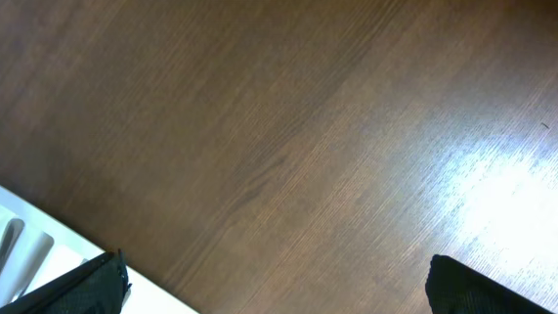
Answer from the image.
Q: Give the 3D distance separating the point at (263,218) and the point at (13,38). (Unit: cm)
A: 38.3 cm
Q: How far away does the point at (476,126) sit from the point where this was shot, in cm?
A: 37.5 cm
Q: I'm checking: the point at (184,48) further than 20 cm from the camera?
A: yes
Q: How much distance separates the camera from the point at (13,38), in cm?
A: 38.4 cm
